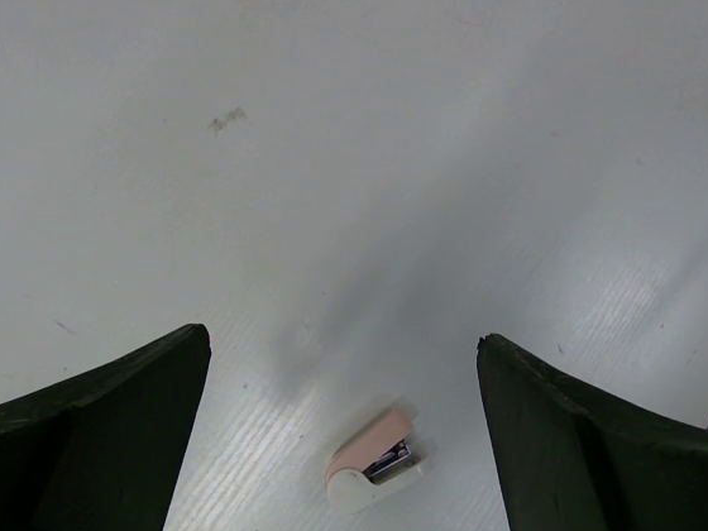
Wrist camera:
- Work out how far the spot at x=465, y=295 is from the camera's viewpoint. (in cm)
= 32.9
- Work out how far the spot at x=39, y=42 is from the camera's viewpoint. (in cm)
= 35.3
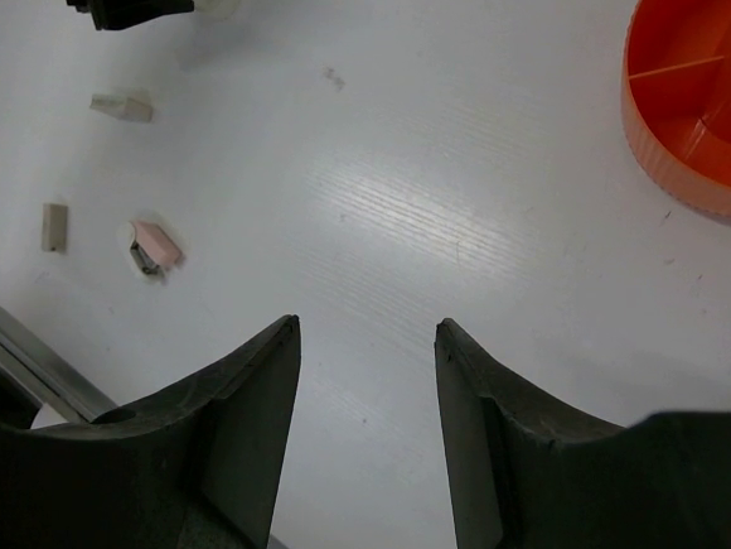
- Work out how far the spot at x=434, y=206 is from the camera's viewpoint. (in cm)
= 38.3
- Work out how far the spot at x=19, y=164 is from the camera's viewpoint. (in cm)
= 61.5
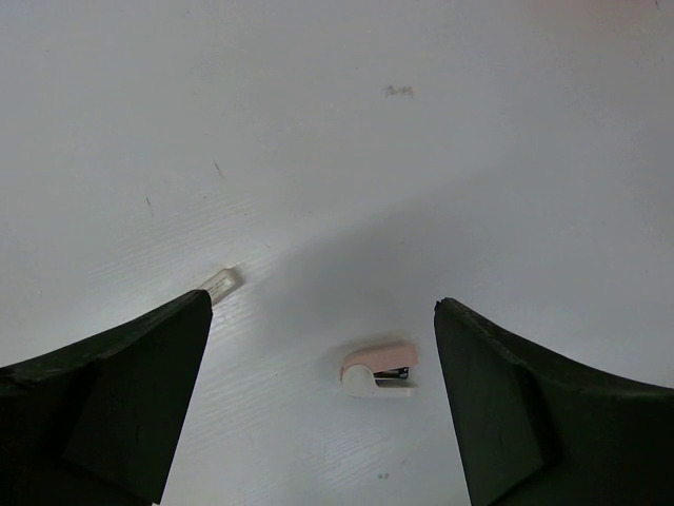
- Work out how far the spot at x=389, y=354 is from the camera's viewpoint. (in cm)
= 33.5
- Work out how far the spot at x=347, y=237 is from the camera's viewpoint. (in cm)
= 35.8
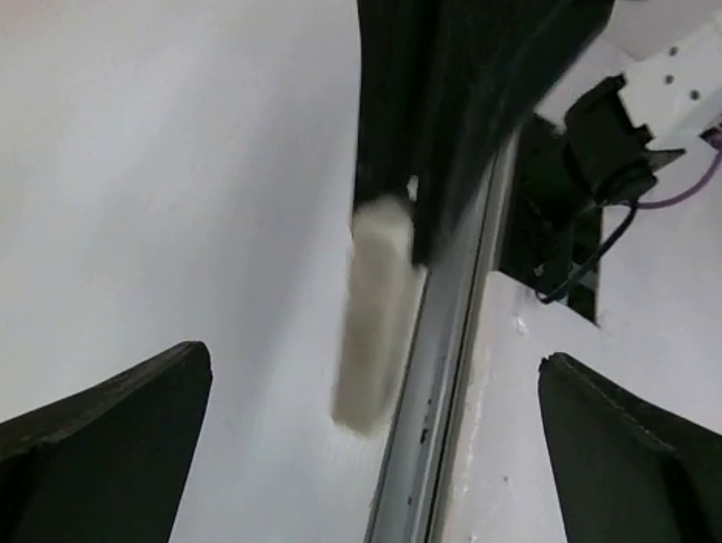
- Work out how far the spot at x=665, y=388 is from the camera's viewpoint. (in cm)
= 56.4
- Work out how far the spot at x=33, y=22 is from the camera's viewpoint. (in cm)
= 43.5
